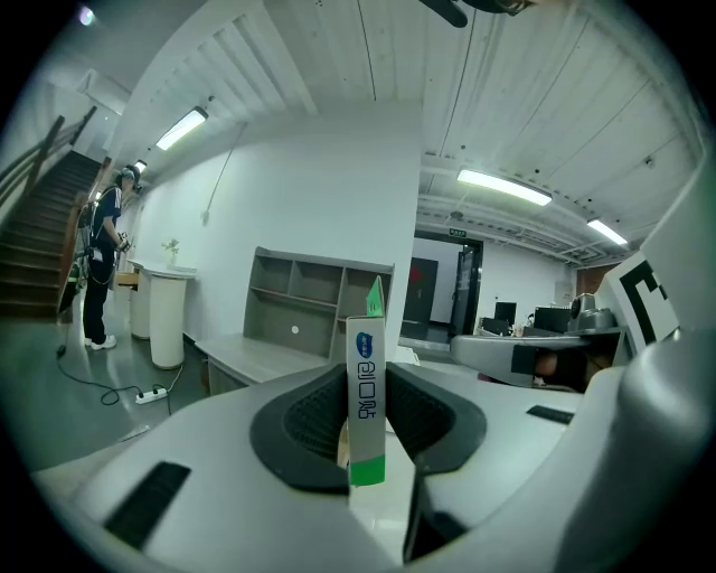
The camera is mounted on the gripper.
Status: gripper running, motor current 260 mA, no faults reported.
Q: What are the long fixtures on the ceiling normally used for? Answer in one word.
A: Lighting
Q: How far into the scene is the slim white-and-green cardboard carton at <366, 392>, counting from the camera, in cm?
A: 10.0 cm
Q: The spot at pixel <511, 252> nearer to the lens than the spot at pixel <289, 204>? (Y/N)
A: N
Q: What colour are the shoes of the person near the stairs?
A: White
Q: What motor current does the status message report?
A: 260 mA
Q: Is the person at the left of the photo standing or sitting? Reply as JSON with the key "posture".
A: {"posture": "standing"}
